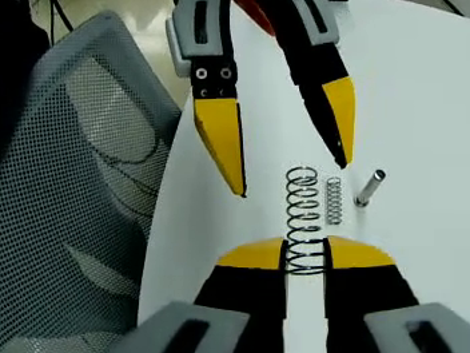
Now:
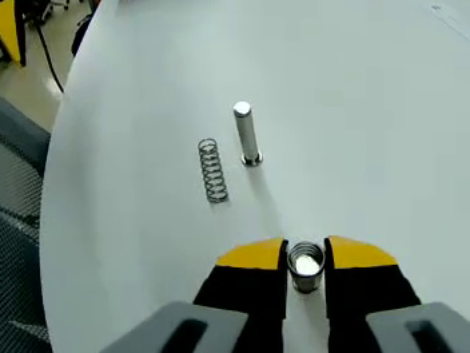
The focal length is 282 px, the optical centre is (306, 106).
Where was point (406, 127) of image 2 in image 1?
[462, 213]
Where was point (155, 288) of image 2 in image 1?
hidden
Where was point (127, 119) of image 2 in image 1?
[265, 131]
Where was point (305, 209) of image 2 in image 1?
[386, 246]
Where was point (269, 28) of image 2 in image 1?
[388, 94]
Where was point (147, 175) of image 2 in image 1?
[280, 186]
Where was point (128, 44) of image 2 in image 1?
[266, 56]
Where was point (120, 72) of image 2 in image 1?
[259, 83]
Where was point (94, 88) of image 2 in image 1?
hidden
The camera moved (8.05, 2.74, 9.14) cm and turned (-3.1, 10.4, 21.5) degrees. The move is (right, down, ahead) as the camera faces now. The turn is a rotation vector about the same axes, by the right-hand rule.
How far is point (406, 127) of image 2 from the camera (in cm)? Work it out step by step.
Match in image 1: (462, 213)
Lens distortion: too large to triangulate
Depth by eye ≈ 24.5 cm
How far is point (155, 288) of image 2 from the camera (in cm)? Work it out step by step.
Match in image 1: hidden, so can't triangulate
Depth by eye ≈ 13.8 cm
